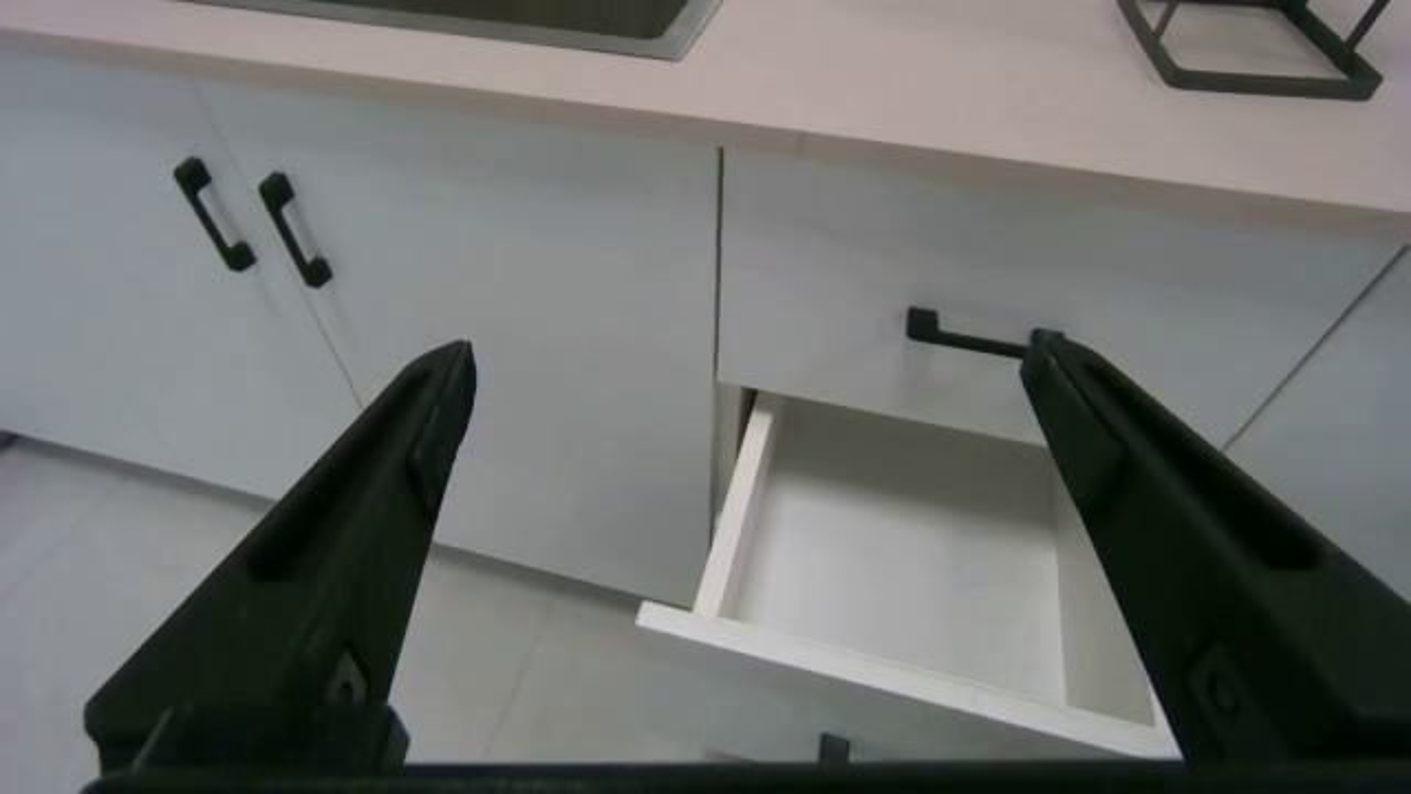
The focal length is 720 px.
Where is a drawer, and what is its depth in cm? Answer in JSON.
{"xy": [1202, 298], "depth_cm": 44.0}
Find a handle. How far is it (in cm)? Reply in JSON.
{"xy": [276, 190], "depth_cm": 55.9}
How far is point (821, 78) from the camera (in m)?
0.457
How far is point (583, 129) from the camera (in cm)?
44.3
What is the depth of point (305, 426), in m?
0.836
